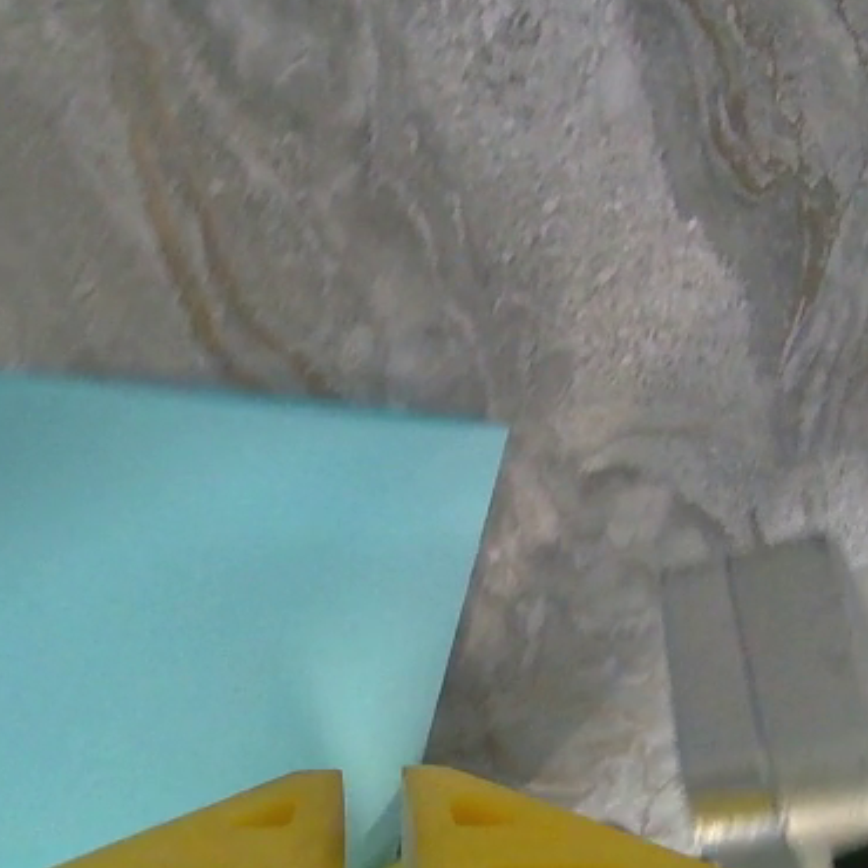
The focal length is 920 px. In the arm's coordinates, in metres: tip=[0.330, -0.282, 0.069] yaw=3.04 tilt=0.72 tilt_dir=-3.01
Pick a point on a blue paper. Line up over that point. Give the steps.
Blue paper: pixel (163, 599)
Going straight down, the gripper lands at: (125, 634)
Gap right in the image ≈ 0.007 m
Gap up in the image ≈ 0.004 m
Image right, in the arm's axes = (cos(yaw), sin(yaw)) = (cos(3.04), sin(3.04)) = (-0.995, 0.101)
Image up, in the arm's axes = (-sin(yaw), cos(yaw)) = (-0.101, -0.995)
Move = gap right × image right + gap up × image up = 0.007 × (-0.995, 0.101) + 0.004 × (-0.101, -0.995) = (-0.007, -0.003) m
Target = tip + move = (0.330, -0.282) + (-0.007, -0.003) = (0.323, -0.285) m
Length of the move = √((-0.007)² + (-0.003)²) = 0.008 m
Lined up already (within 0.02 m)? 0.008 < 0.02, so yes
